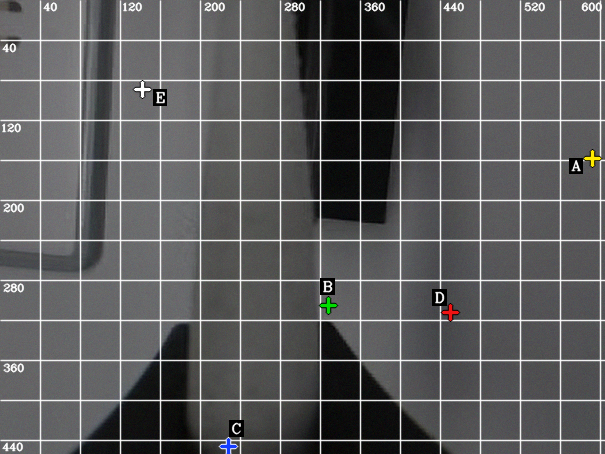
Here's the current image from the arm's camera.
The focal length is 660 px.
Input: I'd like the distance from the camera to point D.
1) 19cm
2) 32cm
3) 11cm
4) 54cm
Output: 2
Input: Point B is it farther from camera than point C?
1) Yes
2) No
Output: 1
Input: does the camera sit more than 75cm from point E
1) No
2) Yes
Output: 1
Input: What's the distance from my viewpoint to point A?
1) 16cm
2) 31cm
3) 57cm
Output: 2
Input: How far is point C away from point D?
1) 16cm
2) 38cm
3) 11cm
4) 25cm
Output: 4
